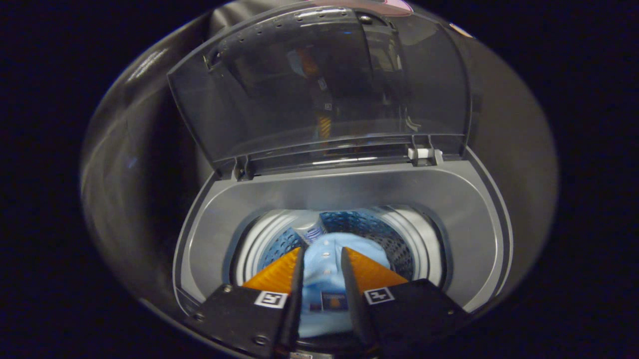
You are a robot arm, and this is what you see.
Which of the two, the raised lid at (319,85) or point (205,188), is further from the camera? Reply in plain English.
=> Between point (205,188) and the raised lid at (319,85), the one that lies farther from the camera is point (205,188).
Point (298,92) closer than point (207,224)? Answer yes or no.
=> Yes.
camera distance: point (244,86) less than point (209,212)? Answer yes or no.
=> Yes.
